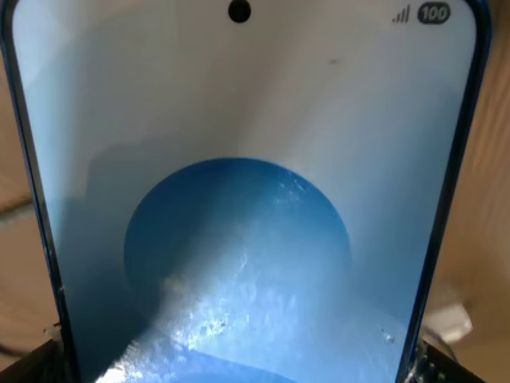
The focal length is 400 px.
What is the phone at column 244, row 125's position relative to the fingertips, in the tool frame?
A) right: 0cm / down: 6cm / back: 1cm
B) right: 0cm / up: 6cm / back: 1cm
B) right: 0cm / up: 6cm / back: 1cm

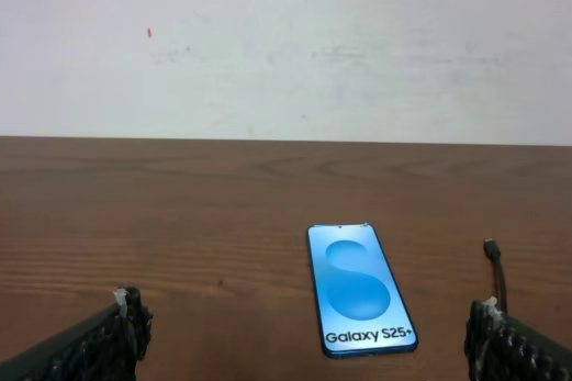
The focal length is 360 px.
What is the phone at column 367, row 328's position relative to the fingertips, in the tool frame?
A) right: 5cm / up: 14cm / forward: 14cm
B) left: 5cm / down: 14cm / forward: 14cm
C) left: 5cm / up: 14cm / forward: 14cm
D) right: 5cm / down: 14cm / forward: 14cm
D) right: 5cm / down: 14cm / forward: 14cm

